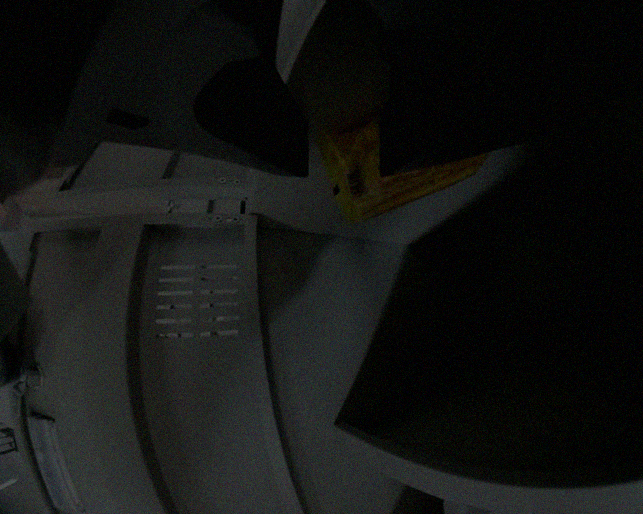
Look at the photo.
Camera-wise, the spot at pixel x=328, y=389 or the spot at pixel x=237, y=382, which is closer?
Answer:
spot at pixel x=237, y=382
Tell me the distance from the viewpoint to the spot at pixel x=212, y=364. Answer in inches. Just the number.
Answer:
4.7
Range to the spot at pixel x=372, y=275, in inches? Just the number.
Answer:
8.8
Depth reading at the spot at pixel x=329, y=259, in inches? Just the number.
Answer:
8.2
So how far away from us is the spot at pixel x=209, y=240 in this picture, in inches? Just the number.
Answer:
6.2
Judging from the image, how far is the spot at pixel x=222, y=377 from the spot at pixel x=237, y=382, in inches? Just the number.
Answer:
0.5
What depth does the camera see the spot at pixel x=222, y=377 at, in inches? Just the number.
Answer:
4.7
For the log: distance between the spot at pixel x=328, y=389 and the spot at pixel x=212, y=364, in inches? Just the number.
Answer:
3.8
